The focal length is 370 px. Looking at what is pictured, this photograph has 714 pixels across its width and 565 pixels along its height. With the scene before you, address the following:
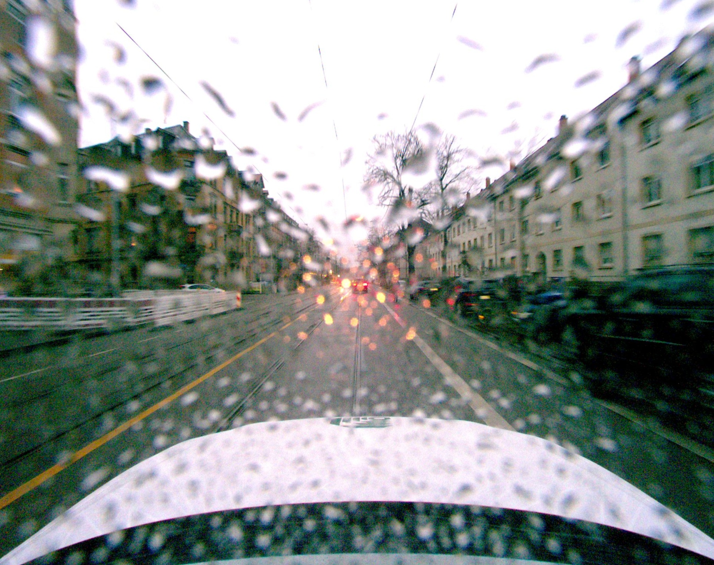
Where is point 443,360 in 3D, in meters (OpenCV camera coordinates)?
(1.64, 1.47, 7.06)

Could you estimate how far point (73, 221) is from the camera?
20.7m

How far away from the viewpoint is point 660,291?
17.4 ft

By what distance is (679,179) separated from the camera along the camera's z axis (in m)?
17.1

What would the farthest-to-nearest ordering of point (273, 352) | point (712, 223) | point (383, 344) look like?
1. point (712, 223)
2. point (383, 344)
3. point (273, 352)

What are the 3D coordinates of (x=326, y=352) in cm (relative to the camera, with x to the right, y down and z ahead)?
(-66, 149, 803)

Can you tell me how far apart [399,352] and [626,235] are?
19315 millimetres

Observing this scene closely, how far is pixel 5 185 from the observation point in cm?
1757

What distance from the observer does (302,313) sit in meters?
17.6

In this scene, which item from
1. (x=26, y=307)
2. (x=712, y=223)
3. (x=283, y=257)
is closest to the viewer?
(x=26, y=307)

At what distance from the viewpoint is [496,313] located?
12.7 m

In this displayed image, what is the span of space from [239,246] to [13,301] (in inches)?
1661

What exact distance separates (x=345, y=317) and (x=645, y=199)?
17.0 m

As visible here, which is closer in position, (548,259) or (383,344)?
(383,344)

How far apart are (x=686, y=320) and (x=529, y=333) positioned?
4.96m

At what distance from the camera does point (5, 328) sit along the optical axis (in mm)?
10923

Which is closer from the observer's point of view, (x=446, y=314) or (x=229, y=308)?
(x=446, y=314)

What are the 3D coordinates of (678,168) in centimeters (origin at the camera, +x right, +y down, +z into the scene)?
(1494, -521, 1715)

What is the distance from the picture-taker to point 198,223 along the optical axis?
39.3 m

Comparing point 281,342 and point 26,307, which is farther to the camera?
point 26,307

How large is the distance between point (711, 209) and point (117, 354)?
78.8 ft

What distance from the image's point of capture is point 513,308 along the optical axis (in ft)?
41.5

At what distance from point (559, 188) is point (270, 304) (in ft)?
73.7
